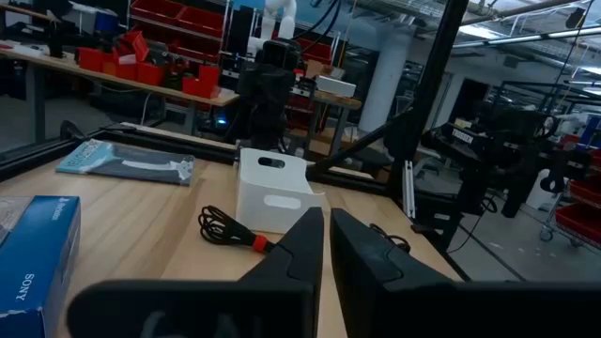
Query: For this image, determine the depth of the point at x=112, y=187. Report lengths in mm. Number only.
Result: 508
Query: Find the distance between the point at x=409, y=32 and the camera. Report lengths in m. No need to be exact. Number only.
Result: 4.85
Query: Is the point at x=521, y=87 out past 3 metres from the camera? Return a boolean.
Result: true
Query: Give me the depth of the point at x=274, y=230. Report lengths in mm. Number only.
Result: 514
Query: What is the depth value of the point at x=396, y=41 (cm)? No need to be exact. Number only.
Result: 488
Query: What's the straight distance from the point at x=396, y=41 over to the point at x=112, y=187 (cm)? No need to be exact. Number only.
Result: 519
